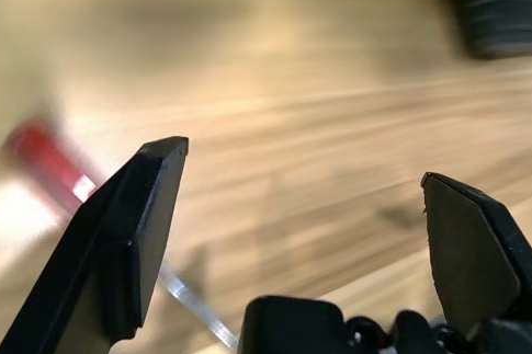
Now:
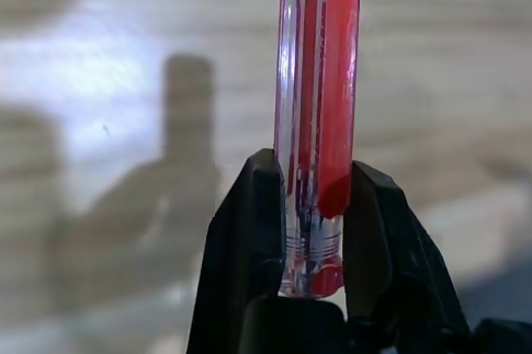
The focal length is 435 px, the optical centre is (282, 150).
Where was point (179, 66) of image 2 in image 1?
hidden
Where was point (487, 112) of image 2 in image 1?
[406, 178]
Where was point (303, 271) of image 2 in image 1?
hidden
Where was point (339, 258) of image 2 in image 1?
hidden
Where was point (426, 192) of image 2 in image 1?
[365, 252]
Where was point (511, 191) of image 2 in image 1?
hidden
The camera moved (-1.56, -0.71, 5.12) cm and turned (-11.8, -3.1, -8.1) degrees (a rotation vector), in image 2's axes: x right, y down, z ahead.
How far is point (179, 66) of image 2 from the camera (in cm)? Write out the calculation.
In image 1: hidden, so can't triangulate
Estimated depth ≈ 18.4 cm
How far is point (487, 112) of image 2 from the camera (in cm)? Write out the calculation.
In image 1: (406, 178)
Lens distortion: small
Corrected for the turn = (406, 178) rotated by (11.8, 3.1, 8.1) degrees = (433, 107)
Shift in x = 433 − 487 = -54 px
Pixels from centre = 433 − 282 = 151 px
Depth = (focal length × move right − pixels from centre × move ahead) ÷ shift = (435 × (-1.56) − 151 × 5.12) ÷ (-54) = (-678.6 − 773.12) ÷ (-54) = -1451.72 ÷ (-54) = 26.9 cm
